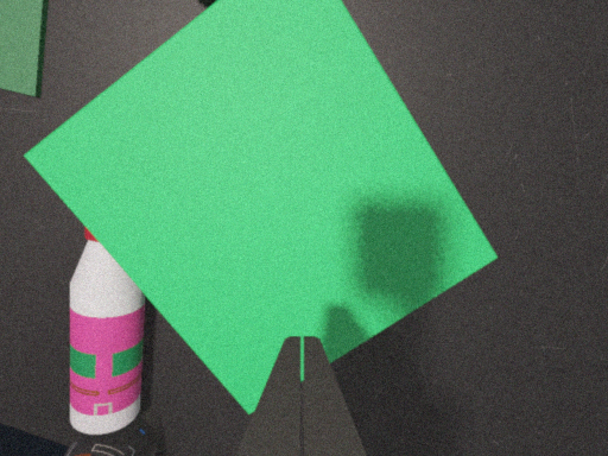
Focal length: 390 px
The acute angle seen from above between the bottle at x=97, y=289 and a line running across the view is 82 deg.
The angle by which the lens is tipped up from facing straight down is 14 deg.
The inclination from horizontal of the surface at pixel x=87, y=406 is 7 deg.
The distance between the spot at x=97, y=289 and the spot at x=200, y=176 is 0.123 meters.
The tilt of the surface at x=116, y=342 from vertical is 52 deg.
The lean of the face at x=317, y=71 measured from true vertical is 90 deg.
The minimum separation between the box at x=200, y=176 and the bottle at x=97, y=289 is 0.014 meters.
